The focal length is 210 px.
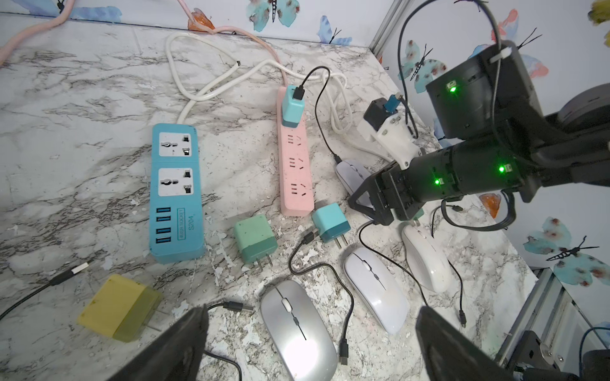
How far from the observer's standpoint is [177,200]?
0.773ft

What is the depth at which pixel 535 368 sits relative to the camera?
324mm

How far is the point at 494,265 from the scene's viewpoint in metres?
0.43

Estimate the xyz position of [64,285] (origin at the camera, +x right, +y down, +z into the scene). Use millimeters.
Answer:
(-226, 79, 198)

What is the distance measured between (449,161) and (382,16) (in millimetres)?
620

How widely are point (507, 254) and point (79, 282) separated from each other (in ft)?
2.30

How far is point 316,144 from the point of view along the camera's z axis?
39.7 centimetres

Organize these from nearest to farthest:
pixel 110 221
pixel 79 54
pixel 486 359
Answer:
pixel 486 359
pixel 110 221
pixel 79 54

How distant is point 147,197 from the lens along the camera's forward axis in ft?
0.83

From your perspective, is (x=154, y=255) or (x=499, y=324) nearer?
(x=154, y=255)

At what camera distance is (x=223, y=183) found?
0.972ft

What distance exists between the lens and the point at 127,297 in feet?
0.62

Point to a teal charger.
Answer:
[291, 105]

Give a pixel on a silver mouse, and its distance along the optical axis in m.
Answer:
[297,326], 0.232 m

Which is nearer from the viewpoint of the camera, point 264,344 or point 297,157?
point 264,344

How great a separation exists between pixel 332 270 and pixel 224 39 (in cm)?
45.9

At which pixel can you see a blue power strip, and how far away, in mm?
(175, 198), 236 mm

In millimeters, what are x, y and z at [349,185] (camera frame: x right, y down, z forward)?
(71, -14, 366)

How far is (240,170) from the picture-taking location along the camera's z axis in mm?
315

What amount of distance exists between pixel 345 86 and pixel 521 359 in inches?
22.39

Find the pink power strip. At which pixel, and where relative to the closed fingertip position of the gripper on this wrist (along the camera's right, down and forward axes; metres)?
[294, 171], offset (-0.019, -0.081, 0.219)
